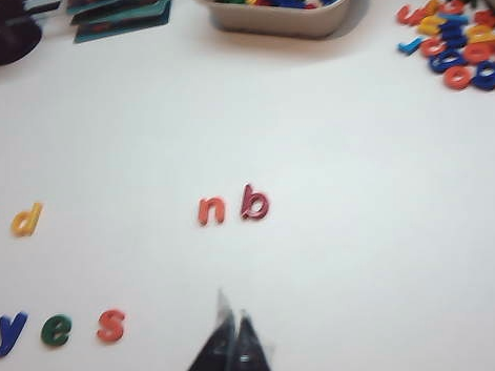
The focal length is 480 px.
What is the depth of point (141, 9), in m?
0.604
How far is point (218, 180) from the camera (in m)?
0.432
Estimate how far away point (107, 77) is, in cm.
55.9
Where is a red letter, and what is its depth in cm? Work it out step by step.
Location: (251, 197)
Opposite edges: (243, 201), (268, 202)
Span in the image = √((268 − 243)² + (202 − 201)²) = 25 px
Actual span ≈ 2.2 cm
Depth = focal length × actual span ÷ span in the image = 480 × 2.2 ÷ 25 = 42.2 cm
